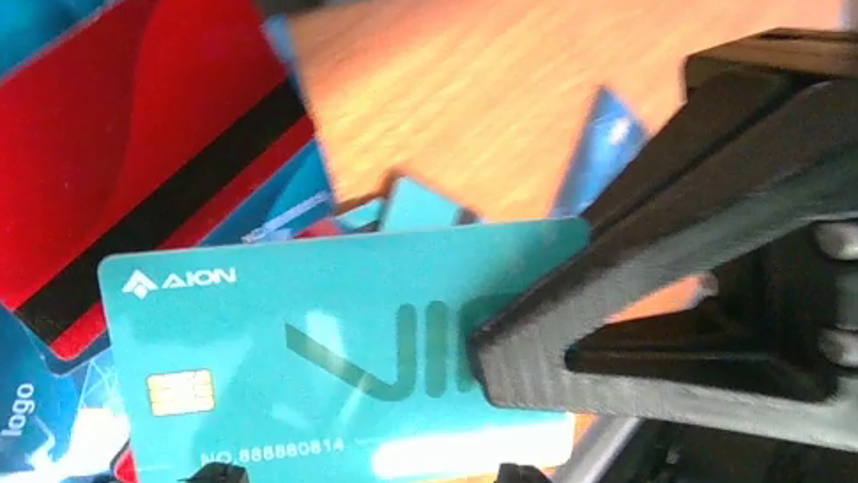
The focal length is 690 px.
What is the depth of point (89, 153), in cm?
14.6
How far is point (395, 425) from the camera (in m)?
0.129
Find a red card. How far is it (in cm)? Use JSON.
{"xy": [121, 144], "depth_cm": 15.0}
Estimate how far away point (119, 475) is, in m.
0.167
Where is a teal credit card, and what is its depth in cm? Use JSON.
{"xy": [303, 361], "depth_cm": 12.0}
